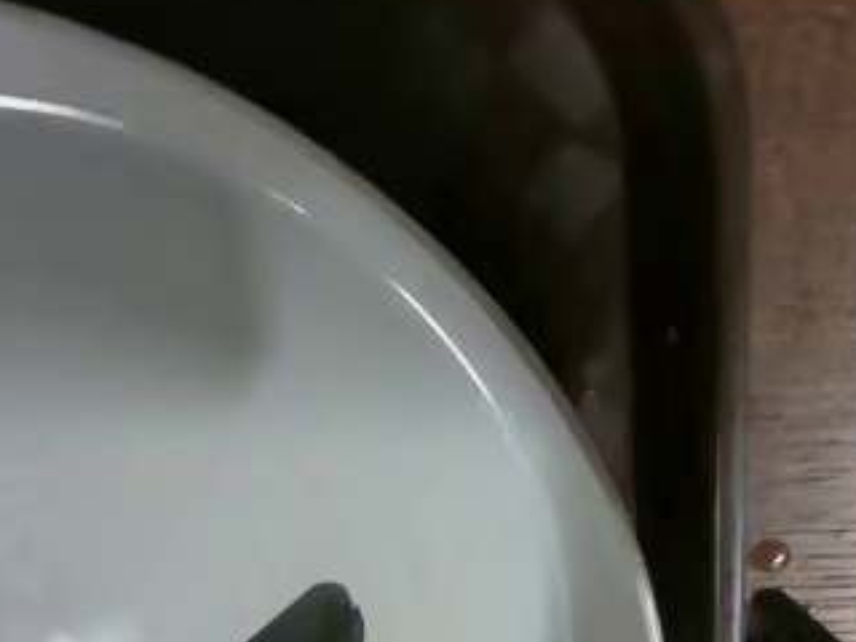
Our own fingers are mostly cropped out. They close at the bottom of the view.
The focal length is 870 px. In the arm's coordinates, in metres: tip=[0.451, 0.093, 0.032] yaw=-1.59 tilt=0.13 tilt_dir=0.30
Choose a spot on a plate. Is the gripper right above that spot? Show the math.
Plate: at (119, 391)
Going straight down, the gripper lands at: (552, 486)
Gap right in the picture ≈ -0.063 m
Gap up in the picture ≈ 0.013 m
Picture right, in the arm's axes = (cos(yaw), sin(yaw)) = (cos(-1.59), sin(-1.59)) = (-0.019, -1.000)
Picture up, in the arm's axes = (-sin(yaw), cos(yaw)) = (1.000, -0.019)
Move = gap right × picture right + gap up × picture up = -0.063 × (-0.019, -1.000) + 0.013 × (1.000, -0.019) = (0.014, 0.063) m
New position = tip + move = (0.451, 0.093) + (0.014, 0.063) = (0.465, 0.156) m
Distance to move = √(0.014² + 0.063²) = 0.065 m
Lined up (within 0.02 m)? 0.065 ≥ 0.02, so no
